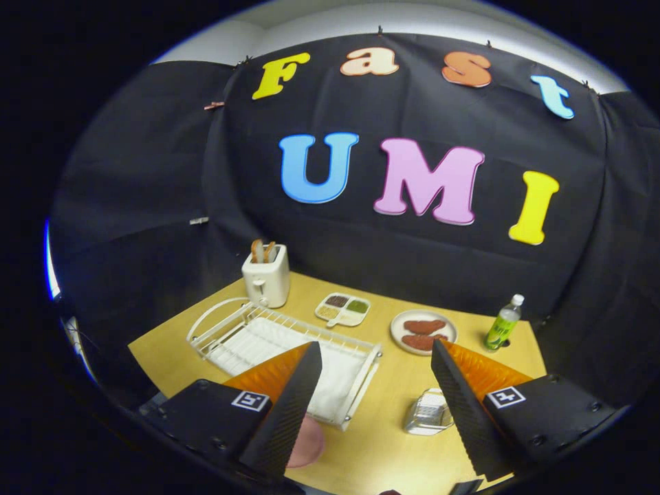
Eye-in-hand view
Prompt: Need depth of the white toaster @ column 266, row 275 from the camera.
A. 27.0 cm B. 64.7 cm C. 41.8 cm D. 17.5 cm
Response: B

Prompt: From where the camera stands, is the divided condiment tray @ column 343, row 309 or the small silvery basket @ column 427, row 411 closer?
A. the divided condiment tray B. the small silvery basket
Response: B

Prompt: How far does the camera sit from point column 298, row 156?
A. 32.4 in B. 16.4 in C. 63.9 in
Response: A

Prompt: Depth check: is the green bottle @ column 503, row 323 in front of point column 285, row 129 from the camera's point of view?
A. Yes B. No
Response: A

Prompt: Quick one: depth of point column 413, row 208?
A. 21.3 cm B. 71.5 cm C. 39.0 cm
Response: B

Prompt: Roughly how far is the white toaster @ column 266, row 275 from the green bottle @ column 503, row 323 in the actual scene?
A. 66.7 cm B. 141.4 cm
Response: A

